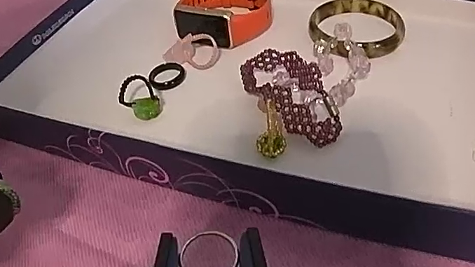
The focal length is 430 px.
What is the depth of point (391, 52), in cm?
23.7
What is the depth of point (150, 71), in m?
0.260
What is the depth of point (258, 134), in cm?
21.1
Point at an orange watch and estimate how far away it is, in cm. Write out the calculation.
Location: (204, 10)
Edges: (174, 15), (272, 15)
Apparent size = 272 − 174 = 98 px
Physical size ≈ 6.3 cm
Depth = focal length × physical size ÷ apparent size = 430 × 6.3 ÷ 98 = 27.6 cm
